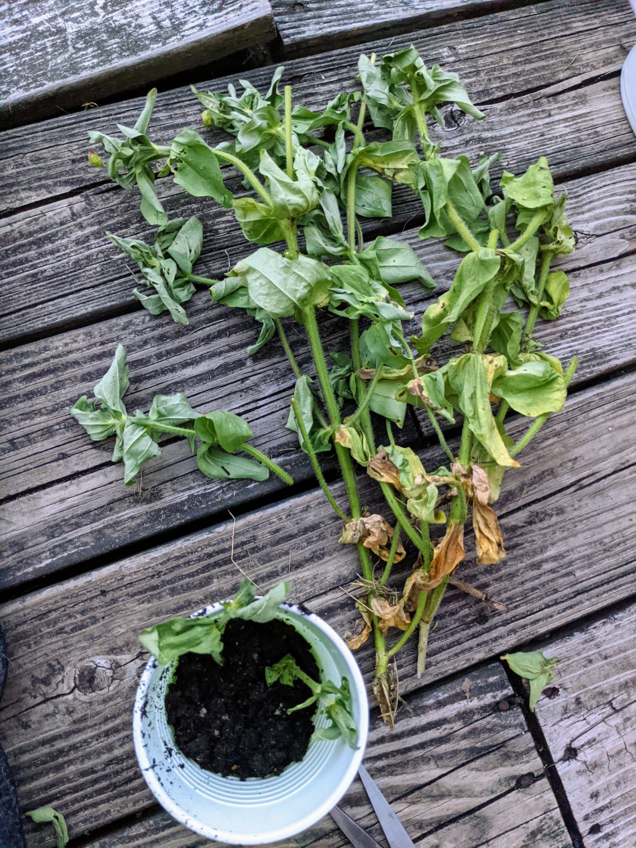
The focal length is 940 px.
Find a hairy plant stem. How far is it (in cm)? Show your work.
Location: (193, 433)
Endpoints: (132, 418), (292, 477)
Size in pixels = √((292 - 132)² + (477 - 418)²) = 171 px
Physical size ≈ 10.9 cm
Distance from the camera = focal length × physical size / size in pixels = 940 × 10.9 / 171 = 59.9 cm
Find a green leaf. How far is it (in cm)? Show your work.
Location: (478, 401)
Endpoints: (466, 354), (498, 464)
Size in pixels = √((498 - 466)² + (464 - 354)²) = 115 px
Physical size ≈ 6.8 cm
Distance from the camera = focal length × physical size / size in pixels = 940 × 6.8 / 115 = 55.6 cm
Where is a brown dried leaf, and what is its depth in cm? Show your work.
Location: (372, 536)
Endpoints: (345, 524), (405, 551)
Size in pixels = √((405 - 345)² + (551 - 524)²) = 66 px
Physical size ≈ 4.2 cm
Distance from the camera = focal length × physical size / size in pixels = 940 × 4.2 / 66 = 59.8 cm
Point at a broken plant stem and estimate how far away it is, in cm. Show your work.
Location: (316, 462)
Endpoints: (292, 398), (345, 522)
Size in pixels = √((345 - 292)² + (522 - 398)²) = 135 px
Physical size ≈ 8.7 cm
Distance from the camera = focal length × physical size / size in pixels = 940 × 8.7 / 135 = 60.6 cm
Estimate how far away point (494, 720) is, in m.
0.634
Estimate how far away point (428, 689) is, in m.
0.634
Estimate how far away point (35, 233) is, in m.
0.654
